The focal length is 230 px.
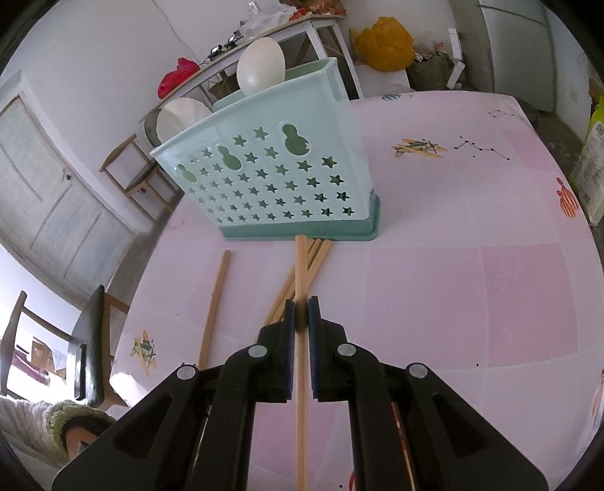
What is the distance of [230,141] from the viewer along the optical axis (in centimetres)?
15.1

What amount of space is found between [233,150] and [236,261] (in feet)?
0.43

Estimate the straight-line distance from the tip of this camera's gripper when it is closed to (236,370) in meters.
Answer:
0.06

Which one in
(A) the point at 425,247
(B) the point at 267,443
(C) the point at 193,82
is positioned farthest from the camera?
(C) the point at 193,82

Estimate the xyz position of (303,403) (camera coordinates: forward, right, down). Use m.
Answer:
(0.106, 0.003, 0.084)

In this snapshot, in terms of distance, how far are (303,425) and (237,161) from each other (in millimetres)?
184

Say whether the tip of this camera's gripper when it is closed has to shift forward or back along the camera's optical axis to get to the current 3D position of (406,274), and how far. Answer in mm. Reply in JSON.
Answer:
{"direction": "forward", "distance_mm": 38}

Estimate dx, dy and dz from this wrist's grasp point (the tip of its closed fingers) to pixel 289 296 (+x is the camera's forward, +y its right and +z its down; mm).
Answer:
(68, -9, 4)

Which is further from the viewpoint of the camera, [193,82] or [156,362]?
[193,82]

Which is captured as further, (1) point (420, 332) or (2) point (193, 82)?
(2) point (193, 82)

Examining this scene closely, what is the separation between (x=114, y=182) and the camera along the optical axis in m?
1.27

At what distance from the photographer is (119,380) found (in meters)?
0.21

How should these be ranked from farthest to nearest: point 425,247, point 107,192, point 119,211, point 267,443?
1. point 119,211
2. point 107,192
3. point 425,247
4. point 267,443

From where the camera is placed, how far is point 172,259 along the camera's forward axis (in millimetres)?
317

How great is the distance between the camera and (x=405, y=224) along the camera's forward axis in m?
0.19

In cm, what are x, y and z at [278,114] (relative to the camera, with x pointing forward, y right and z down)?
(12.3, -1.3, -8.1)

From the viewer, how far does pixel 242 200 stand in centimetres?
21.0

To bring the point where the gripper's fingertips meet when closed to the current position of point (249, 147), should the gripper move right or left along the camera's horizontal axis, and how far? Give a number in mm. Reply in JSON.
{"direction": "left", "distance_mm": 36}

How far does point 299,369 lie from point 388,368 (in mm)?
58

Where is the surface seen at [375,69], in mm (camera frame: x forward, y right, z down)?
(1154, 515, -1213)

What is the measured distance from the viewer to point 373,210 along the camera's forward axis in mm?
197

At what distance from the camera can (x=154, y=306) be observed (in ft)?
0.89

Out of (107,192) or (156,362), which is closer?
(156,362)

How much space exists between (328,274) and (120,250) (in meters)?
2.13

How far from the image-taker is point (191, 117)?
20.1 centimetres

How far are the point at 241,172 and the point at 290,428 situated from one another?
7.88 inches

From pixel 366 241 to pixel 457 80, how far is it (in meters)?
2.02
